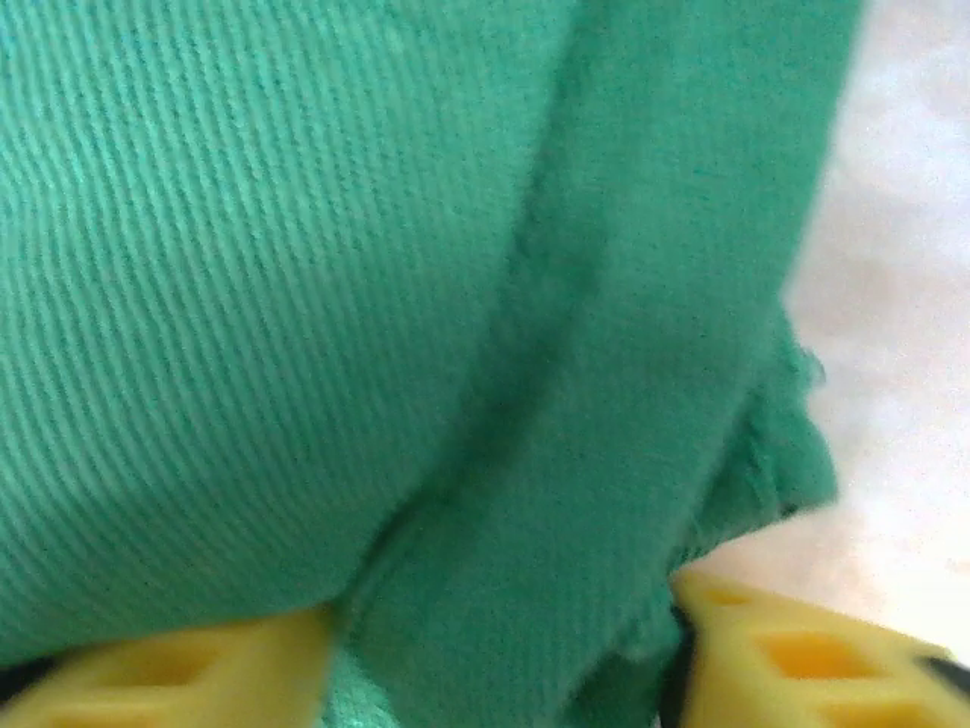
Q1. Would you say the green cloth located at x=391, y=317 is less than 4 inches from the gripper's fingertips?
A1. yes

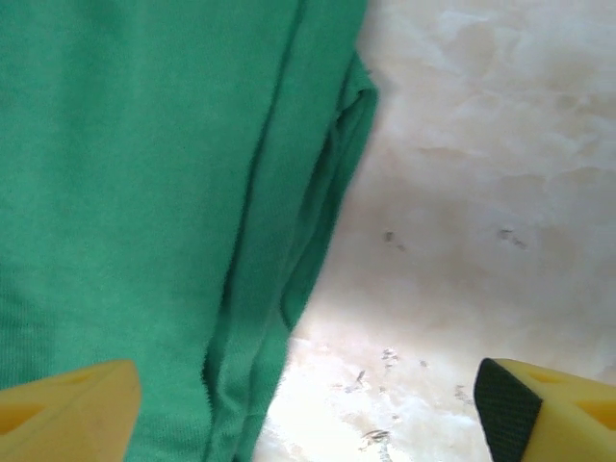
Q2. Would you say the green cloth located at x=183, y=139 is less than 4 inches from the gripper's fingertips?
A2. no

